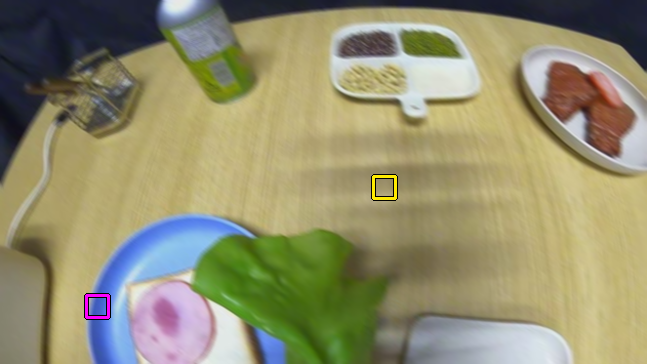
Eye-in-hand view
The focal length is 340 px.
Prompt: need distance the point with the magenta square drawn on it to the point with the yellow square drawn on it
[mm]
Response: 283 mm

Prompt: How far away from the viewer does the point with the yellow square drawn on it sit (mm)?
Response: 281 mm

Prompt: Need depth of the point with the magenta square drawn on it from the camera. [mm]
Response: 232 mm

